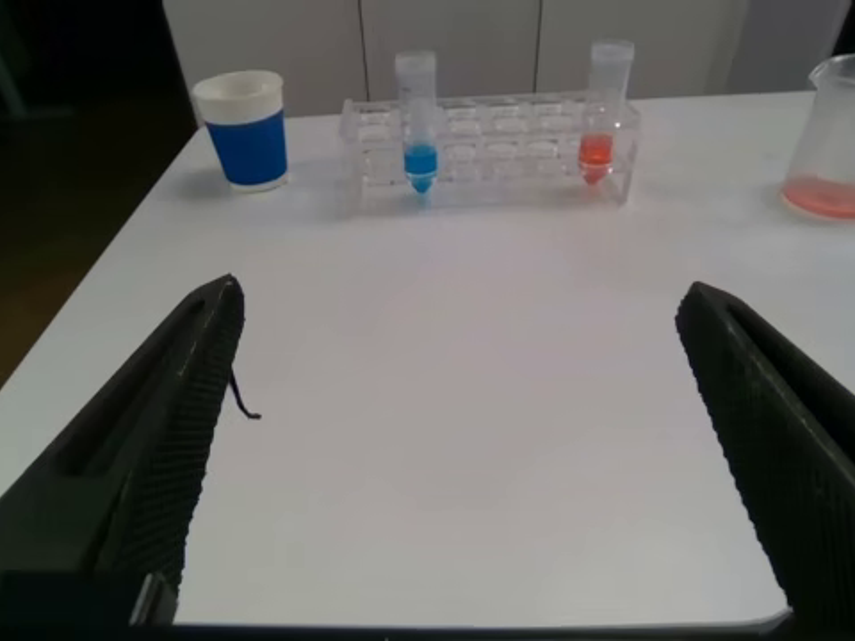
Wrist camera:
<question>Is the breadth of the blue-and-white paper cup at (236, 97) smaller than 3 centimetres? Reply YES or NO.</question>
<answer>NO</answer>
